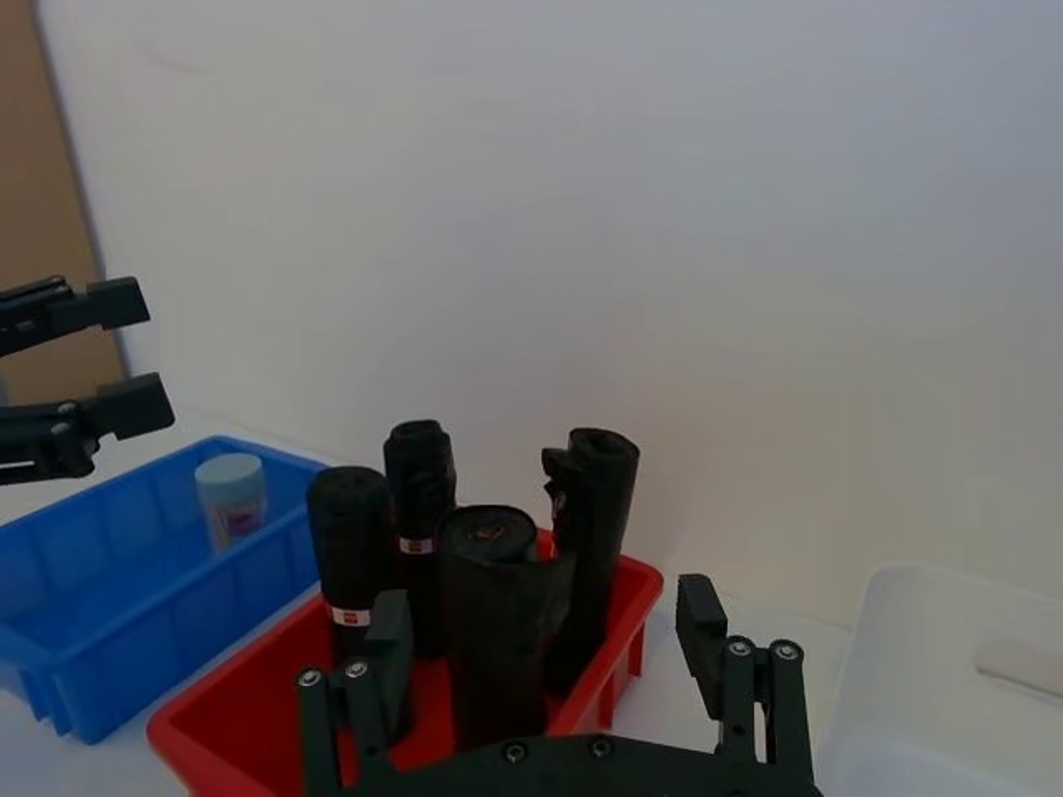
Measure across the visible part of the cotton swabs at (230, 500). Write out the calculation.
Physical size ≈ 5.0 cm
Edges: (202, 508), (267, 490)
Apparent size = √((267 - 202)² + (508 - 490)²) = 67 px
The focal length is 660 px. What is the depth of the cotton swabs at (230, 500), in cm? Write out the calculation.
Depth = focal length × physical size / apparent size = 660 × 5.0 / 67 = 49.3 cm
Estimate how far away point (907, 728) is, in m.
0.369
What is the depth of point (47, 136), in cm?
74.8
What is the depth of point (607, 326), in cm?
49.3
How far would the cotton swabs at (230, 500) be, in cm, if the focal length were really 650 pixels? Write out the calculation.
Depth = focal length × physical size / apparent size = 650 × 5.0 / 67 = 48.5 cm
